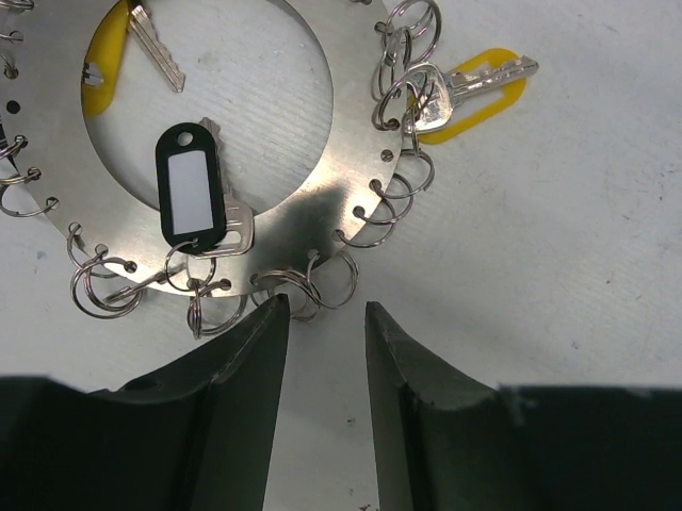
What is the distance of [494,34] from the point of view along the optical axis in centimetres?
15.6

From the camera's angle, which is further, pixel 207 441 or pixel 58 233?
pixel 58 233

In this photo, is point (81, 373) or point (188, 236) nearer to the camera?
point (188, 236)

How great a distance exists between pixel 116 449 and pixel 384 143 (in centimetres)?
13.3

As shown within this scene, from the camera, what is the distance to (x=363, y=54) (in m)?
0.152

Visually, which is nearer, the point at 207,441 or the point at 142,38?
the point at 207,441

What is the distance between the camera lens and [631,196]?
165 mm

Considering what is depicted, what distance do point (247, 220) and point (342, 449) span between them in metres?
0.102

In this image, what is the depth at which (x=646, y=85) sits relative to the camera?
160mm

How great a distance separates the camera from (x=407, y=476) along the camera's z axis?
6.1 centimetres

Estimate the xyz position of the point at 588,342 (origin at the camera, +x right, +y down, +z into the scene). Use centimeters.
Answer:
(10.4, 3.4, 17.2)

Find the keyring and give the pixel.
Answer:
(341, 138)

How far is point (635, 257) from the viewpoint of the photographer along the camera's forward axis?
0.553 feet

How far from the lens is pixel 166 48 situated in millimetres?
153

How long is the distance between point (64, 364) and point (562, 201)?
0.687ft

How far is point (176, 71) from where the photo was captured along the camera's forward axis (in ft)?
0.503

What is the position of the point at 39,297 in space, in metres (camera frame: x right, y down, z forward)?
(-0.118, 0.015, 0.163)
